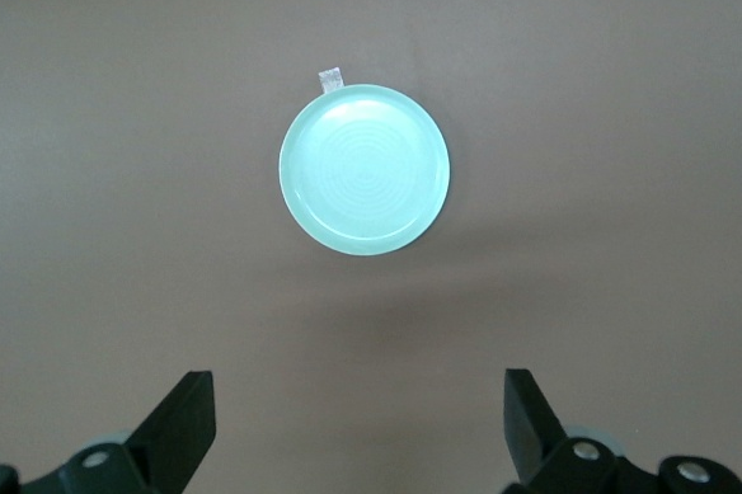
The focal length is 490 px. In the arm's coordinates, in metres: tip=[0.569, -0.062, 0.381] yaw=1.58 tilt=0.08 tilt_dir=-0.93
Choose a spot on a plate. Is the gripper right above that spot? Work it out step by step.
Plate: pixel (365, 170)
Going straight down, the gripper lands at: (404, 203)
Gap right in the picture ≈ -0.043 m
Gap up in the picture ≈ 0.036 m
Picture right, in the arm's axes = (cos(yaw), sin(yaw)) = (cos(1.58), sin(1.58)) = (-0.009, 1.000)
Picture up, in the arm's axes = (-sin(yaw), cos(yaw)) = (-1.000, -0.009)
Move = gap right × picture right + gap up × picture up = -0.043 × (-0.009, 1.000) + 0.036 × (-1.000, -0.009) = (-0.036, -0.043) m
Target = tip + move = (0.569, -0.062) + (-0.036, -0.043) = (0.533, -0.105) m
Distance to move = √((-0.036)² + (-0.043)²) = 0.056 m
Lined up (within 0.02 m)? 0.056 ≥ 0.02, so no
